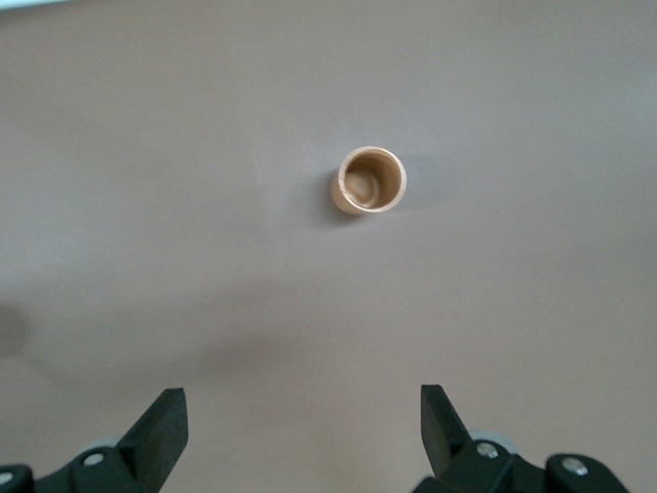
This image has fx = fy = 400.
<question>The spot at column 526, row 83 closer than 20 in to the lens? Yes or no?</question>
<answer>no</answer>
<question>Please tell me the depth of the spot at column 5, row 220 as seen from the camera. Use a full sentence.</question>
<answer>The spot at column 5, row 220 appears at a camera distance of 22.6 in.</answer>
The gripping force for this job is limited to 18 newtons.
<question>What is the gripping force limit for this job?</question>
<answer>The gripping force limit is 18 newtons.</answer>
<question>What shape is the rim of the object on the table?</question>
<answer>Round, like a ring</answer>
<question>distance between the wooden cup near column 370, row 182 and the spot at column 532, row 310? Use a full sentence.</question>
<answer>The distance from the wooden cup near column 370, row 182 to the spot at column 532, row 310 is 13.5 in.</answer>
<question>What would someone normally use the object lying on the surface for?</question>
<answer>It looks like a small cup, which is normally used for holding a drink or small items.</answer>
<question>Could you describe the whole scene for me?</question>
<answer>A small, light wooden cup sits on a plain greyish-beige surface, with its open top visible. Two black gripper fingers reach in from the bottom corners of the view. The rest of the surface is mostly empty, with some soft shadows.</answer>
<question>At what distance from the camera does the wooden cup near column 370, row 182 appear? Use a full sentence.</question>
<answer>In this image, the depth of the wooden cup near column 370, row 182 is roughly 23.5 in.</answer>
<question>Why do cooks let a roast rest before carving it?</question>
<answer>Resting helps the meat hold on to its juices when it is cut.</answer>
